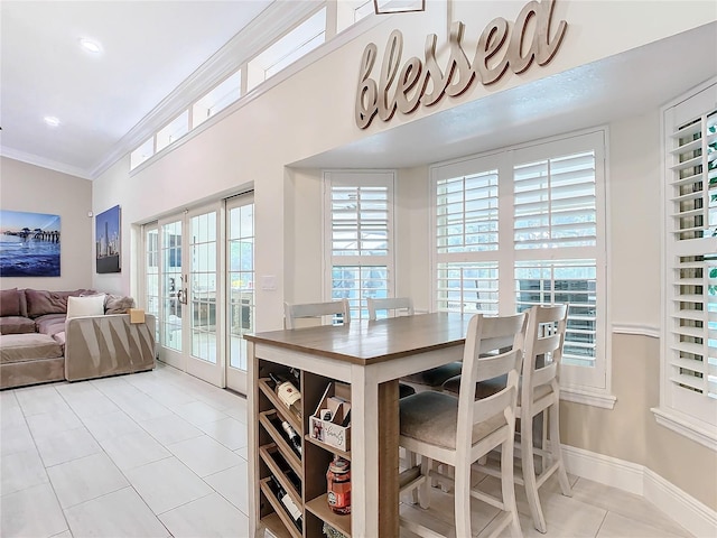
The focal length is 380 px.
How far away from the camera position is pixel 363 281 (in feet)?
9.96

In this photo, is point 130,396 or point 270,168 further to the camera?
point 130,396

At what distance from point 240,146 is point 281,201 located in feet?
2.87

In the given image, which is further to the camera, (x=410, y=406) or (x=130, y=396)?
(x=130, y=396)

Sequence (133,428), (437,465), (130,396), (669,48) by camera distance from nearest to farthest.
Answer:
1. (669,48)
2. (437,465)
3. (133,428)
4. (130,396)

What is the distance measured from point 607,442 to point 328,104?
2.64 metres

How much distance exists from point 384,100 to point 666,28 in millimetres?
1279

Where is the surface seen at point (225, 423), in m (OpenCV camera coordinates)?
(-1.02, 1.19, 2.96)

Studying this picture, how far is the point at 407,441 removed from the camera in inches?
55.2

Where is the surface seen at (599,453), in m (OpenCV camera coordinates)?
(1.33, 1.02, 2.12)

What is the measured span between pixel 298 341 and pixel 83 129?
551 cm

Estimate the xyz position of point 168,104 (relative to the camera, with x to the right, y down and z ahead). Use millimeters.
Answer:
(-2140, -1850, 4324)

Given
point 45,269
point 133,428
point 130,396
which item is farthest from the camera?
point 45,269

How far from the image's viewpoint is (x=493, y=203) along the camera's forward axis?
2.53 metres

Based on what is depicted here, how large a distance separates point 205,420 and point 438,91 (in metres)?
2.84

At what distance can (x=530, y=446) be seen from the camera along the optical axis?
5.69 ft

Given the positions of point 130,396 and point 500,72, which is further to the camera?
point 130,396

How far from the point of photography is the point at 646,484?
1939 mm

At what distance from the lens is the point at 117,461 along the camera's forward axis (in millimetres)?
2350

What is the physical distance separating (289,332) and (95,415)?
2.48m

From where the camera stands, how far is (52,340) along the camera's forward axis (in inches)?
168

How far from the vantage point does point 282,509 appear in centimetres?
154

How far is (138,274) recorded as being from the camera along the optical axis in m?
5.70
